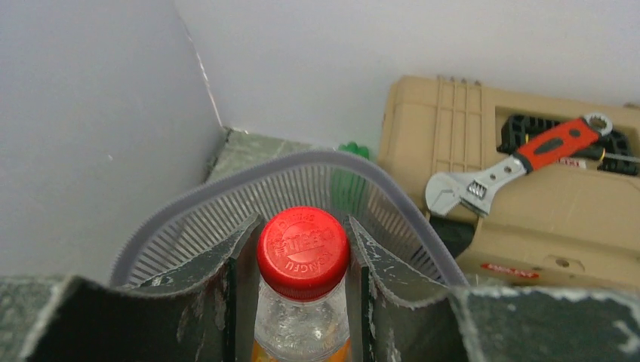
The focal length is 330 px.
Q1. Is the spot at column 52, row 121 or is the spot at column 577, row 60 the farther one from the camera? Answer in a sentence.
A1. Of the two, the spot at column 52, row 121 and the spot at column 577, row 60, the farther is the spot at column 577, row 60.

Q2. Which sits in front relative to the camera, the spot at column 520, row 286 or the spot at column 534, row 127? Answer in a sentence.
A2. Between the spot at column 534, row 127 and the spot at column 520, row 286, the nearer to the camera turns out to be the spot at column 534, row 127.

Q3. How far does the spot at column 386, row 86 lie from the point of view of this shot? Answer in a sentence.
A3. The scene depth at the spot at column 386, row 86 is 51.2 cm.

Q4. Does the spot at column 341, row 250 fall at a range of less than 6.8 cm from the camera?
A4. no

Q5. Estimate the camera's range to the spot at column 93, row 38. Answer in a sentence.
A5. The camera sees the spot at column 93, row 38 at a depth of 35.8 cm.

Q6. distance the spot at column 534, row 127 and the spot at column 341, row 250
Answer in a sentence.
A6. Measured in 3D, the distance from the spot at column 534, row 127 to the spot at column 341, row 250 is 40.0 cm.

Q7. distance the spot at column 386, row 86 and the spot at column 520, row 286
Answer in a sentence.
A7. The estimated distance from the spot at column 520, row 286 to the spot at column 386, row 86 is 37.6 cm.

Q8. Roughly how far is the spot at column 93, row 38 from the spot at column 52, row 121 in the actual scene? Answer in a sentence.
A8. The segment joining the spot at column 93, row 38 and the spot at column 52, row 121 has a length of 10.5 cm.

